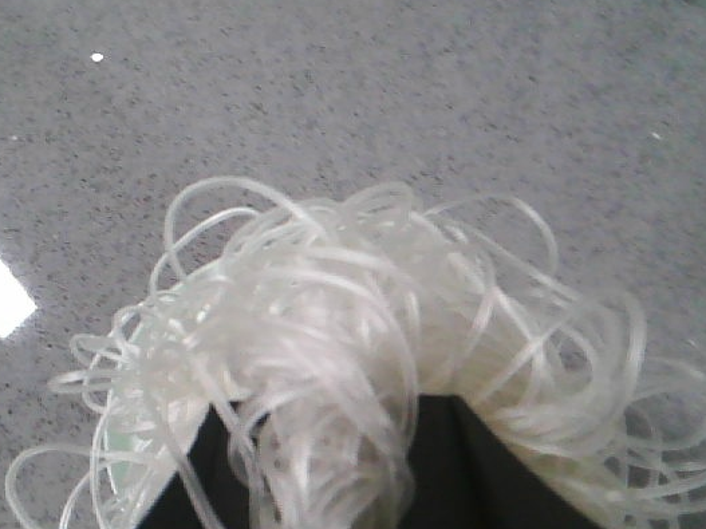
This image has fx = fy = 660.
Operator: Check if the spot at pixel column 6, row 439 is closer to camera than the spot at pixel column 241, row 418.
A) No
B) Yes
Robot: A
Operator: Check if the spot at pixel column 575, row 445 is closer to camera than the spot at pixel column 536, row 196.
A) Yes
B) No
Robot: A
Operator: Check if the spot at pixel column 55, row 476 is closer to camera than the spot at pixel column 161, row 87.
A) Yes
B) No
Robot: A
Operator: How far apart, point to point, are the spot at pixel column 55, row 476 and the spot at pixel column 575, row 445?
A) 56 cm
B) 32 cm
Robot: B
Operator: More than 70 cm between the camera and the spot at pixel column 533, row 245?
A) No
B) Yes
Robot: A
